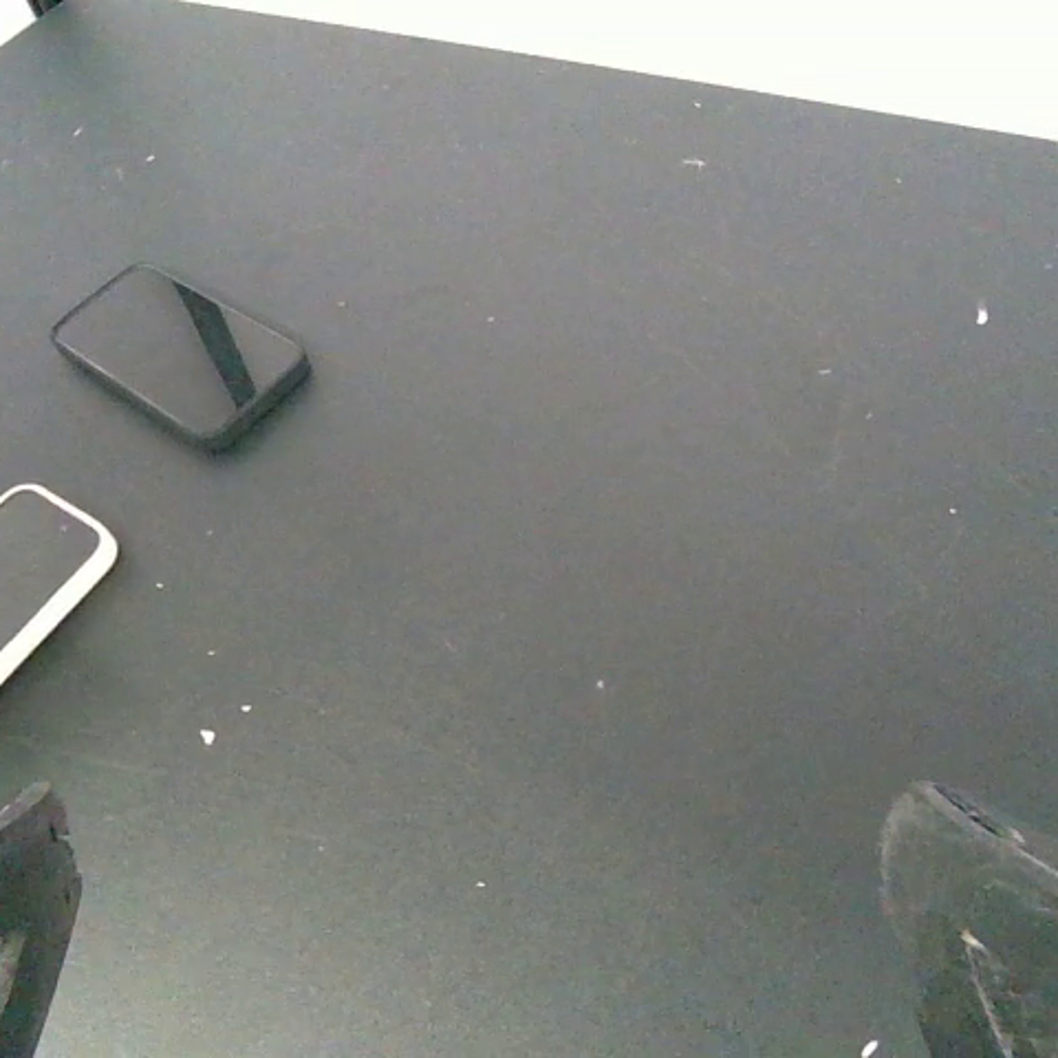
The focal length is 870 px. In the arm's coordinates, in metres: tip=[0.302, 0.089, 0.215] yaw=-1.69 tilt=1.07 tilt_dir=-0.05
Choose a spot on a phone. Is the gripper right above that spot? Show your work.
Phone: pixel (186, 358)
Going straight down, the gripper lands at: (565, 1023)
Error right in the picture ~ -0.175 m
Error up in the picture ~ 0.301 m
Picture right, in the arm's axes = (cos(yaw), sin(yaw)) = (cos(-1.69), sin(-1.69)) = (-0.119, -0.993)
Picture up, in the arm's axes = (-sin(yaw), cos(yaw)) = (0.993, -0.119)
Move = error right * picture right + error up * picture up = -0.175 * (-0.119, -0.993) + 0.301 * (0.993, -0.119) = (0.320, 0.138) m
New position = tip + move = (0.302, 0.089) + (0.320, 0.138) = (0.622, 0.227) m
Distance to move = sqrt(0.320**2 + 0.138**2) = 0.348 m
Lined up (within 0.02 m)? 0.348 >= 0.02, so no
